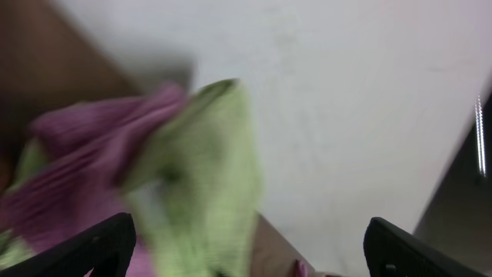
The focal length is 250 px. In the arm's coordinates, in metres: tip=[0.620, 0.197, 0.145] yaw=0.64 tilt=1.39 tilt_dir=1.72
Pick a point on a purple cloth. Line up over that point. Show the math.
Purple cloth: pixel (91, 135)
Going straight down, the gripper lands at: (15, 249)
Offset right in the image: about -0.004 m
Offset up in the image: about 0.068 m
Image right, in the arm's axes = (cos(yaw), sin(yaw)) = (cos(0.64), sin(0.64)) = (0.802, 0.597)
Image up, in the arm's axes = (-sin(yaw), cos(yaw)) = (-0.597, 0.802)
Move = offset right * image right + offset up * image up = -0.004 * (0.802, 0.597) + 0.068 * (-0.597, 0.802) = (-0.044, 0.052) m
Target = tip + move = (0.620, 0.197) + (-0.044, 0.052) = (0.576, 0.249) m
Length of the move = sqrt((-0.044)^2 + 0.052^2) = 0.068 m
Lined up before the move (within 0.02 m)? 0.068 >= 0.02, so no
